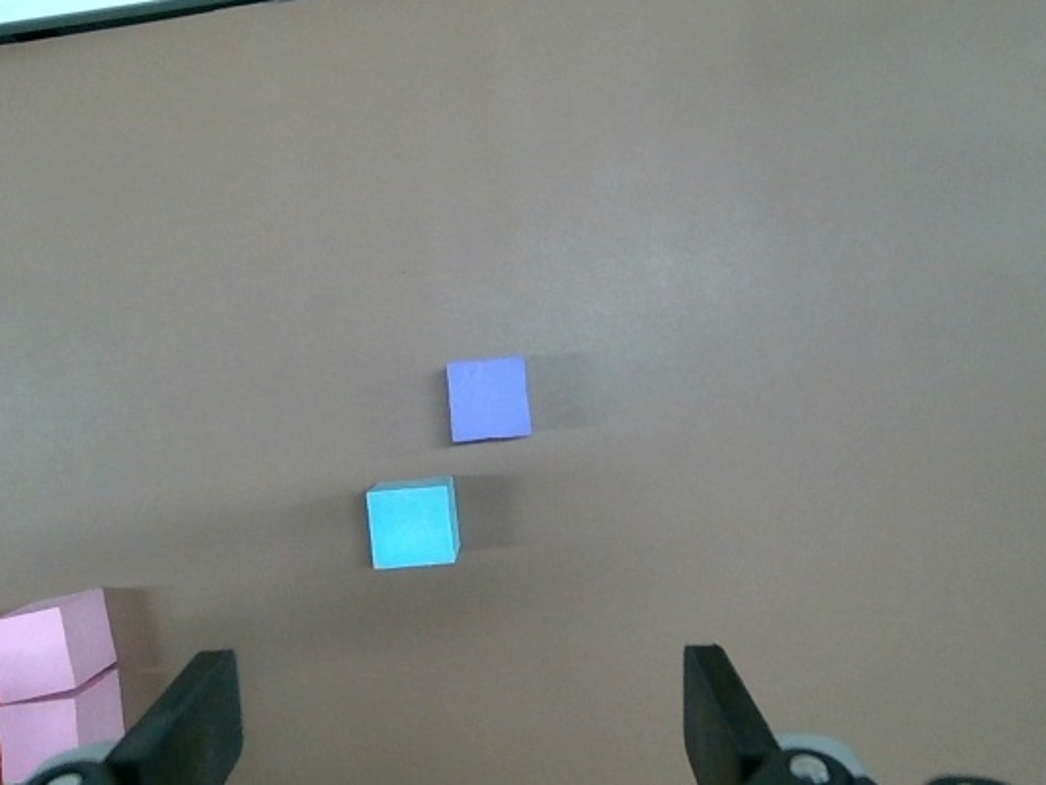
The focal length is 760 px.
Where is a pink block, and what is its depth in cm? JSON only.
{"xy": [47, 645], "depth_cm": 56.1}
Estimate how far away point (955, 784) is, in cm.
10.1
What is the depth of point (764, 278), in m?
0.618
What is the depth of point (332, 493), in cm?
62.1
